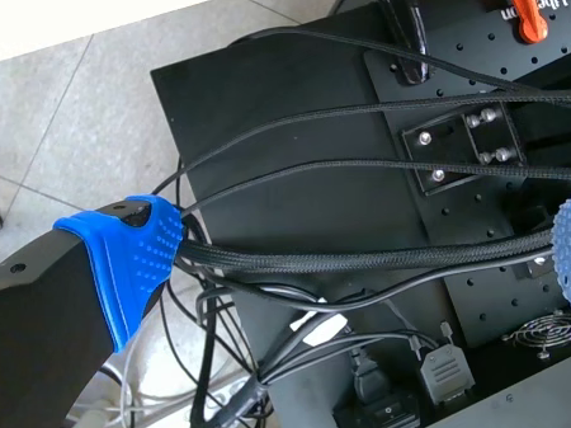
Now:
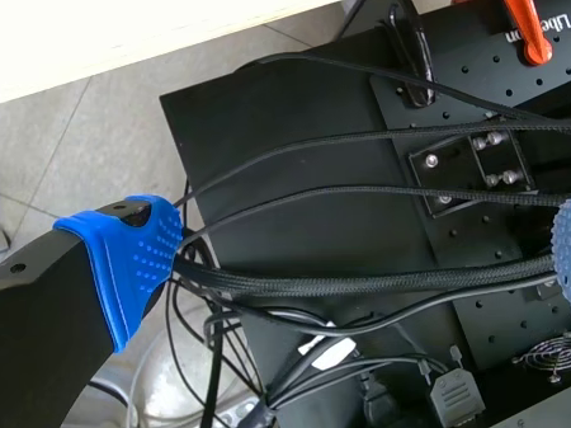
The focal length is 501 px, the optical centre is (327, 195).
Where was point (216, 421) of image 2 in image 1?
[209, 399]
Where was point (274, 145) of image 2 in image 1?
[267, 121]
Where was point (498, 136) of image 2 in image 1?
[491, 113]
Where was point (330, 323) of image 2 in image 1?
[322, 299]
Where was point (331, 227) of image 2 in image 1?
[324, 205]
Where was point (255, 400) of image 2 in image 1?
[247, 378]
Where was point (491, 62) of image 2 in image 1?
[486, 40]
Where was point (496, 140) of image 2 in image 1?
[490, 117]
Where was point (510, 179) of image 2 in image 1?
[503, 157]
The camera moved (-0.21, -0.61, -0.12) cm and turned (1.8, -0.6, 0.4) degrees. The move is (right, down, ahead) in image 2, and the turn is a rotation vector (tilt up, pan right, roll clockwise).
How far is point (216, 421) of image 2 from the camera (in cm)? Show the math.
In image 1: (209, 399)
Lens distortion: small
With the camera's turn undone = (209, 399) rotated by (-1.8, 0.6, -0.4) degrees = (214, 418)
Parallax in y = 418 − 421 = -3 px, too small to triangulate
Depth by eye ≈ 81.6 cm
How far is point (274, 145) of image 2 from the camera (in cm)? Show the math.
In image 1: (267, 121)
Lens distortion: small
With the camera's turn undone = (267, 121) rotated by (-1.8, 0.6, -0.4) degrees = (272, 137)
Parallax in y = 137 − 145 = -8 px, too small to triangulate
Depth by eye ≈ 39.7 cm
